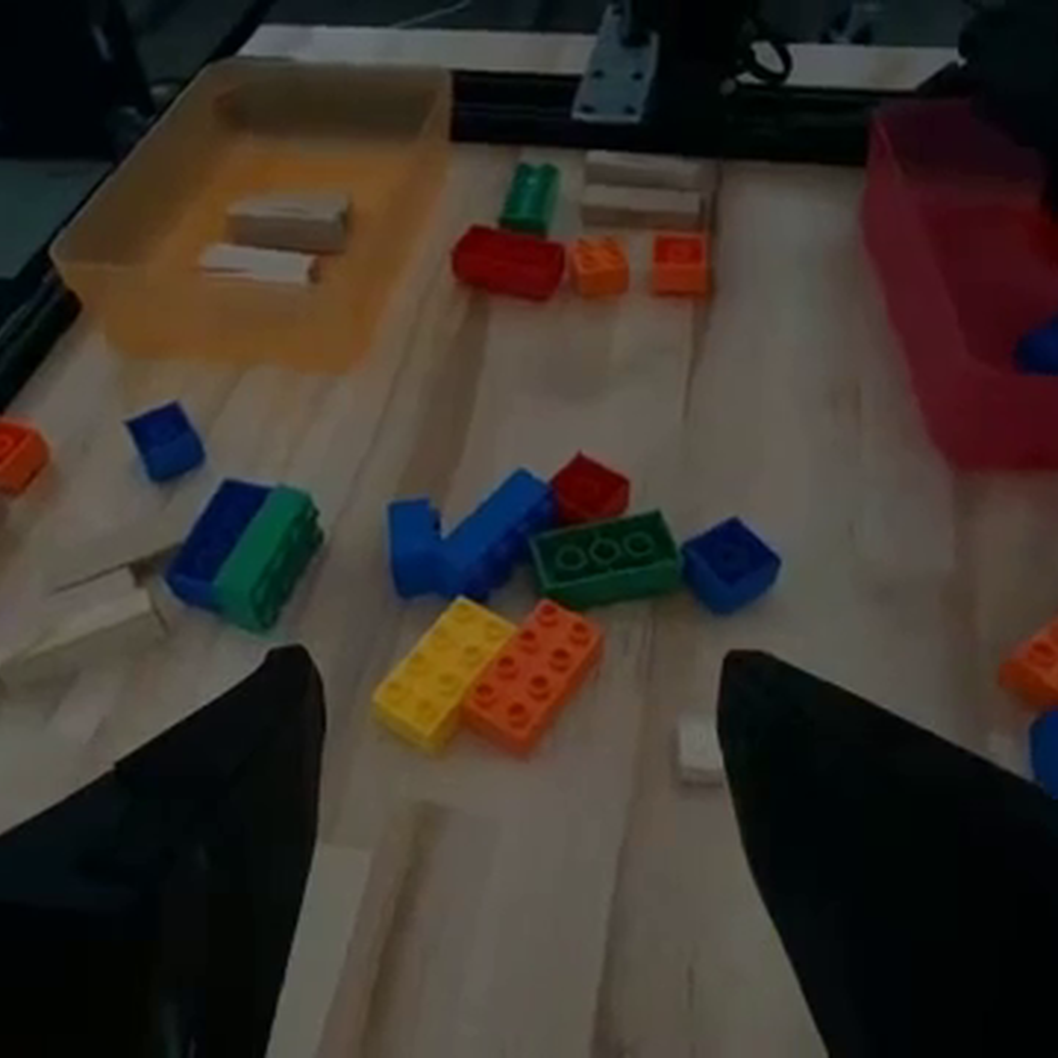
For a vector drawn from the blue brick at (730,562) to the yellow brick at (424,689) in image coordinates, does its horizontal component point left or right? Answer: left
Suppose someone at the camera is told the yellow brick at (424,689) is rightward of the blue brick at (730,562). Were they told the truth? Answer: no
